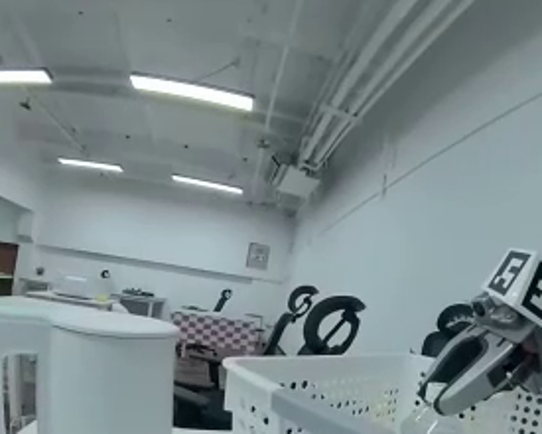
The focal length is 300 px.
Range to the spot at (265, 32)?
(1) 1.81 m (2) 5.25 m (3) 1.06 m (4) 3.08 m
4
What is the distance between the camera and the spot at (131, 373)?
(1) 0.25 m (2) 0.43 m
1
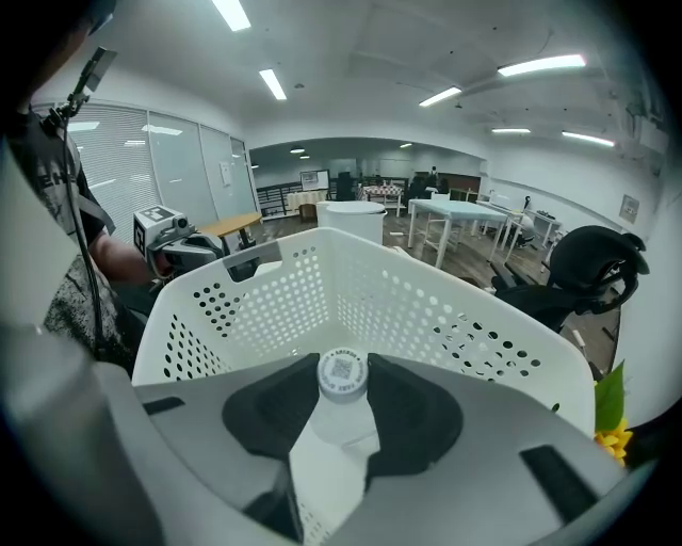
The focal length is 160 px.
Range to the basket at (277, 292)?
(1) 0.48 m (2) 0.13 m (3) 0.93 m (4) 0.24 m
4
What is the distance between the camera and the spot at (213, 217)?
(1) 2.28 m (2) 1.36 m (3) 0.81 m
1
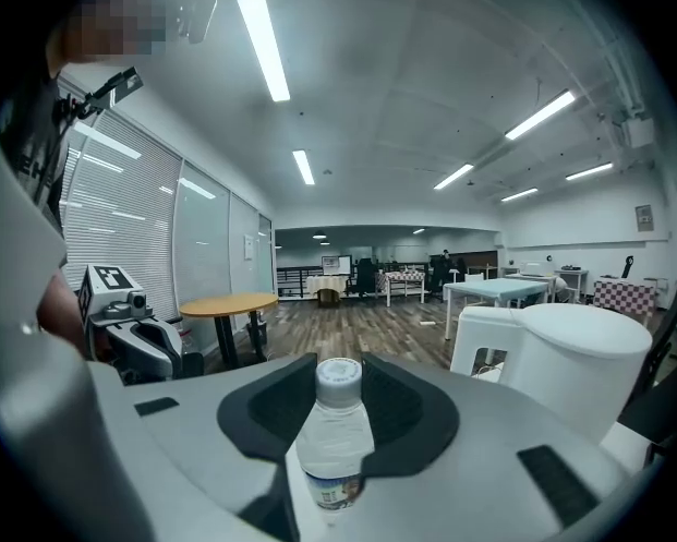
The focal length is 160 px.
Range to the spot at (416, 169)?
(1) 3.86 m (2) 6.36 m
1
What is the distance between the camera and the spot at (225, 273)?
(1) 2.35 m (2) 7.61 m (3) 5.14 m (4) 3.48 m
1
